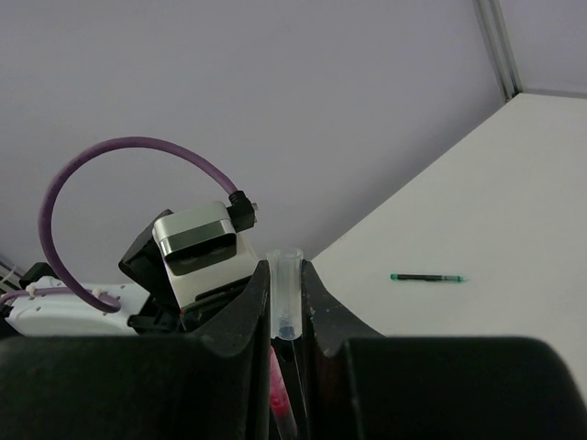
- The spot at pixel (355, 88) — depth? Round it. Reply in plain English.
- Around 70 centimeters.
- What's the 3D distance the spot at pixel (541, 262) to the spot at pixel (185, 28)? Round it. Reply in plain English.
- Roughly 63 centimeters in a straight line.
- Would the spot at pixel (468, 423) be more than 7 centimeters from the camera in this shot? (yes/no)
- no
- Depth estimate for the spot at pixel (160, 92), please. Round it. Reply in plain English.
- The depth is 60 centimeters.
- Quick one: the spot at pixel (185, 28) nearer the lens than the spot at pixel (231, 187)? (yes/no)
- no
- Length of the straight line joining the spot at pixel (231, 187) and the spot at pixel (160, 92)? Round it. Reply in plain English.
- My estimate is 46 centimeters.
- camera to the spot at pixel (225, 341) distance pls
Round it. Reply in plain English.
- 7 centimeters.
